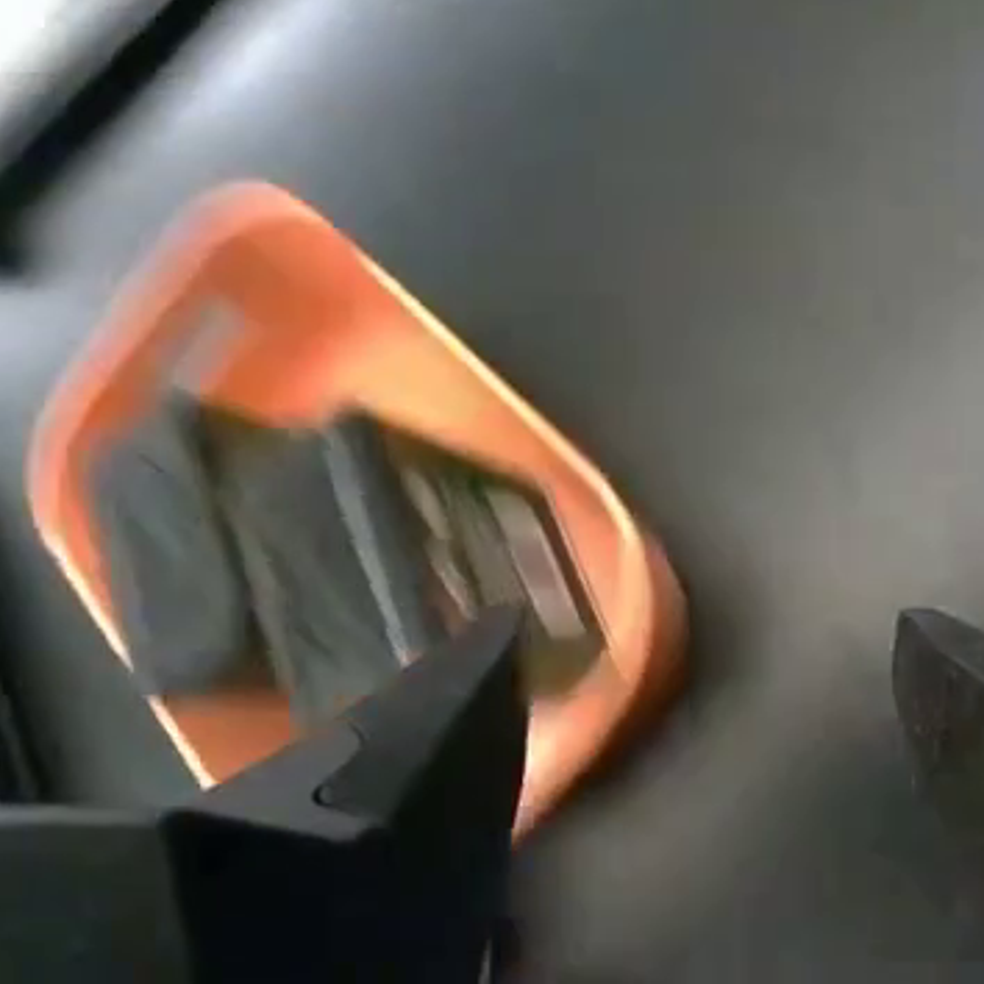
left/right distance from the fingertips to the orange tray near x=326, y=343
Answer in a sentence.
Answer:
The arm's lateral step to align the jaws with the orange tray near x=326, y=343 is 8.8 cm left.
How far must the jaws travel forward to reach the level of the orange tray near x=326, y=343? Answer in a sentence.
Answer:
The orange tray near x=326, y=343 lies ahead of the gripper tips, along the gripper axis, by 14.7 cm.
